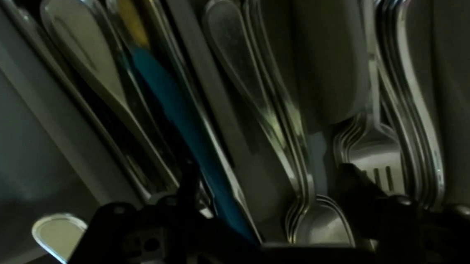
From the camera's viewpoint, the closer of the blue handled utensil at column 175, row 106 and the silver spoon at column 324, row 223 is the blue handled utensil.
